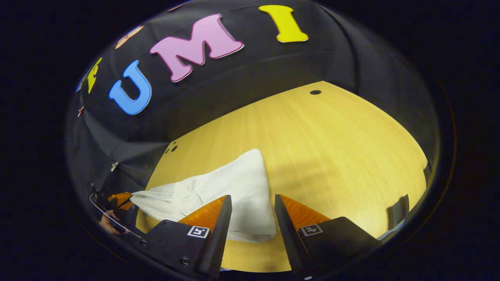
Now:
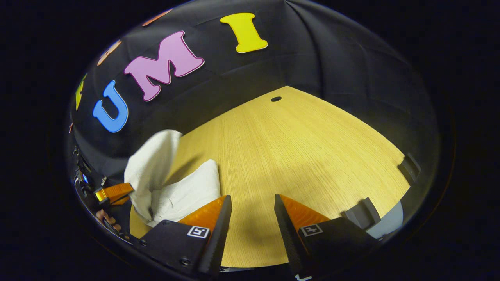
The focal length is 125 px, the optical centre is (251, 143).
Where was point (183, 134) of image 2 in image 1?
[211, 120]
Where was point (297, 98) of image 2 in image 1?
[336, 93]
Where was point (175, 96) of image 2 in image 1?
[208, 78]
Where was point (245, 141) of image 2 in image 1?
[290, 131]
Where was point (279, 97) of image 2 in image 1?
[319, 91]
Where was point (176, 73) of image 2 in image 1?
[211, 54]
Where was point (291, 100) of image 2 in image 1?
[331, 95]
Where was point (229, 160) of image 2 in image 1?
[273, 150]
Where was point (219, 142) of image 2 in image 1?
[258, 130]
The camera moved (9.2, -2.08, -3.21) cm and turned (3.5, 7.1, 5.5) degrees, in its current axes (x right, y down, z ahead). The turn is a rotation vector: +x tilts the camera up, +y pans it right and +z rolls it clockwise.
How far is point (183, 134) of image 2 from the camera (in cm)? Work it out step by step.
Same point in image 1: (211, 120)
Lens distortion: too large to triangulate
Depth by eye: about 72.7 cm
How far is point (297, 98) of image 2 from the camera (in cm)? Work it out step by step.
Same point in image 1: (336, 93)
Lens distortion: too large to triangulate
Depth by eye: about 50.9 cm
